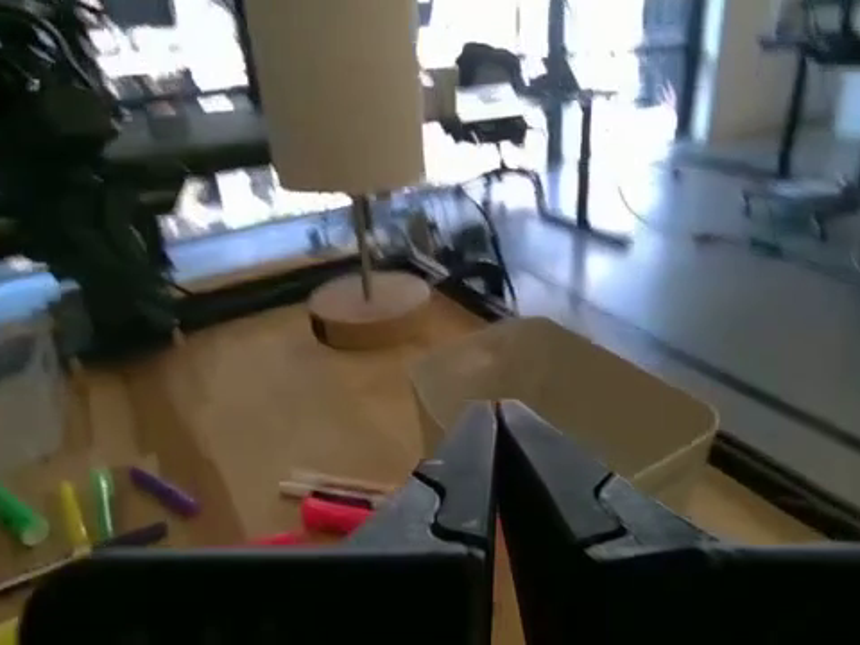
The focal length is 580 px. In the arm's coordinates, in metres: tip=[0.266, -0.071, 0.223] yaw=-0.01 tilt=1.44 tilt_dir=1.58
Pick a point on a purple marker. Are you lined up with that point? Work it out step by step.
Purple marker: pixel (153, 484)
Where the gripper would land if it went straight down: below the image
Offset right in the image ~ -0.257 m
Offset up in the image ~ 0.243 m
Image right, in the arm's axes = (cos(yaw), sin(yaw)) = (cos(-0.01), sin(-0.01)) = (1.000, -0.010)
Image up, in the arm's axes = (-sin(yaw), cos(yaw)) = (0.010, 1.000)
Move = offset right * image right + offset up * image up = -0.257 * (1.000, -0.010) + 0.243 * (0.010, 1.000) = (-0.255, 0.246) m
Goal = tip + move = (0.266, -0.071) + (-0.255, 0.246) = (0.011, 0.175) m
Length of the move = sqrt((-0.255)**2 + 0.246**2) = 0.354 m
Lined up (within 0.02 m)? 0.354 >= 0.02, so no
